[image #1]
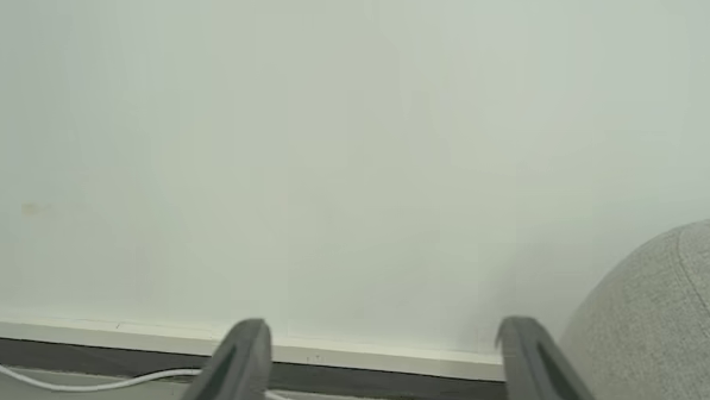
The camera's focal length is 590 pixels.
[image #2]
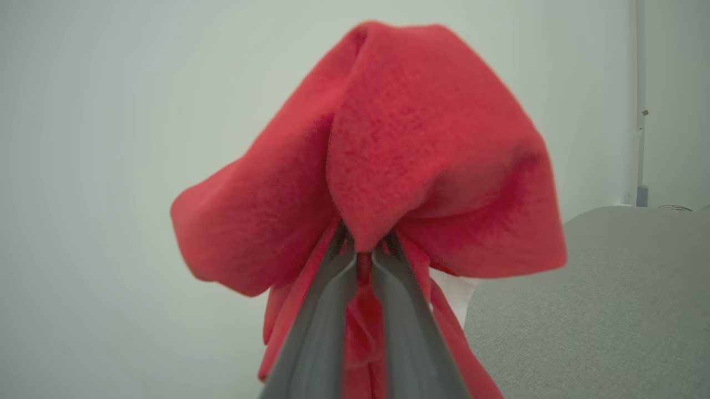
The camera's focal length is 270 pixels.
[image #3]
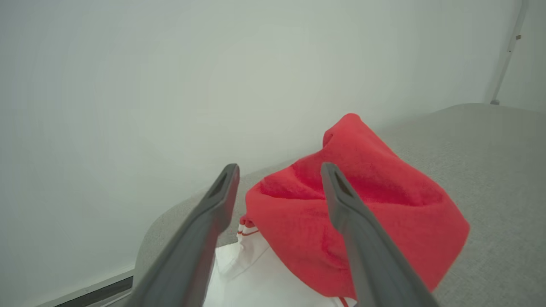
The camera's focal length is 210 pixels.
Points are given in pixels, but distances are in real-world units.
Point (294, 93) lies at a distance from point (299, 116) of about 0.055 metres.
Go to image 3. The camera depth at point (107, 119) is 0.349 metres.
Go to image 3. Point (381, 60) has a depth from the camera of 0.514 metres.
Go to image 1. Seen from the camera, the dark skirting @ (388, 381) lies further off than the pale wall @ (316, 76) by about 0.113 metres.
